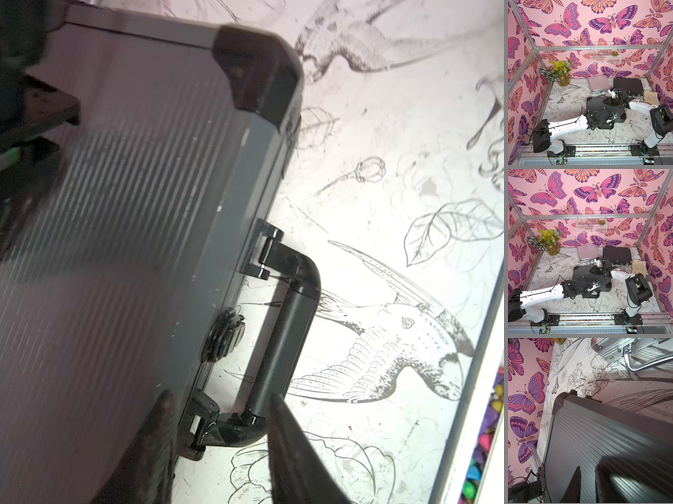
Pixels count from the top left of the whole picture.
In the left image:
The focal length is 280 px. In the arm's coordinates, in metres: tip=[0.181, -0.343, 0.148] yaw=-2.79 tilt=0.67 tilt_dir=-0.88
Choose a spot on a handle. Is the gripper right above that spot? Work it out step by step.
Handle: at (285, 332)
Where the gripper would land: (265, 341)
Error right in the image ≈ 0.016 m
Error up in the image ≈ 0.009 m
Image right, in the arm's axes = (cos(yaw), sin(yaw)) = (cos(-2.79), sin(-2.79)) = (-0.939, -0.344)
Image up, in the arm's axes = (-sin(yaw), cos(yaw)) = (0.344, -0.939)
Move = error right × image right + error up × image up = 0.016 × (-0.939, -0.344) + 0.009 × (0.344, -0.939) = (-0.012, -0.014) m
Goal = tip + move = (0.181, -0.343) + (-0.012, -0.014) = (0.169, -0.357) m
Distance to move = √((-0.012)² + (-0.014)²) = 0.018 m
Lined up (within 0.02 m)? 0.018 < 0.02, so yes
